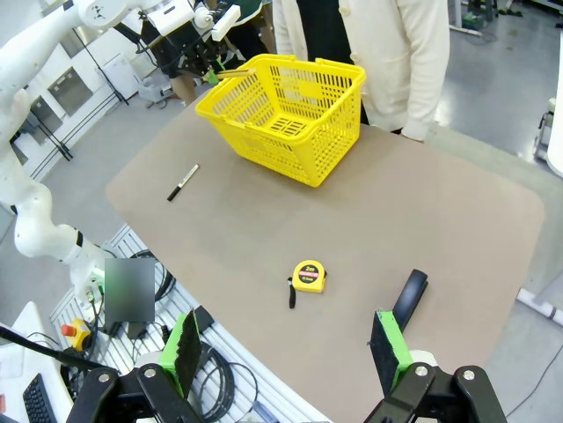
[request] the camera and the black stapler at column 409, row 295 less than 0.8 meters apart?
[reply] Yes
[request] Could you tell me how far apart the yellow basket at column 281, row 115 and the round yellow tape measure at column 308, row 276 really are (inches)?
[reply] 20.3
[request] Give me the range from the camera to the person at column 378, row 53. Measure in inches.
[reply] 26.0
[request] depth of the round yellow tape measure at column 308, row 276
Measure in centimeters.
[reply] 58.3
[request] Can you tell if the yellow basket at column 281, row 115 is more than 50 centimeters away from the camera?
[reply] Yes
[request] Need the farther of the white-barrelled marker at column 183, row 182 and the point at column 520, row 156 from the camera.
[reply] point at column 520, row 156
